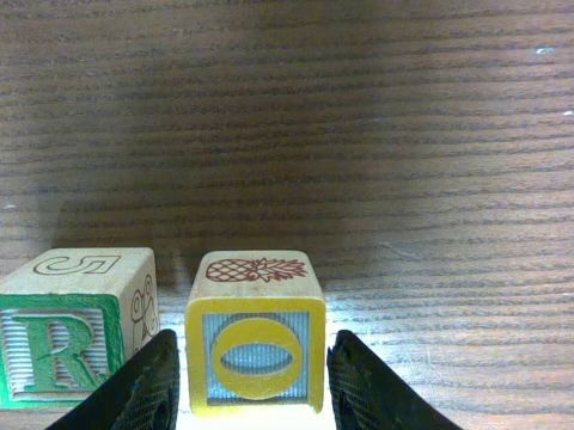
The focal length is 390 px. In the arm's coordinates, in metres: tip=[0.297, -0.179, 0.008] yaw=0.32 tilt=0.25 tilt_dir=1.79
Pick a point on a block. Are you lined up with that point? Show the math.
Block: at (69, 312)
Where the gripper would land: (247, 352)
Gap right in the image ≈ -0.037 m
Gap up in the image ≈ 0.015 m
Image right, in the arm's axes = (cos(yaw), sin(yaw)) = (cos(0.32), sin(0.32)) = (0.949, 0.315)
Image up, in the arm's axes = (-sin(yaw), cos(yaw)) = (-0.315, 0.949)
Move = gap right × image right + gap up × image up = -0.037 × (0.949, 0.315) + 0.015 × (-0.315, 0.949) = (-0.040, 0.003) m
Target = tip + move = (0.297, -0.179) + (-0.040, 0.003) = (0.257, -0.176) m
Distance to move = √((-0.040)² + 0.003²) = 0.040 m
Lined up (within 0.02 m)? 0.040 ≥ 0.02, so no
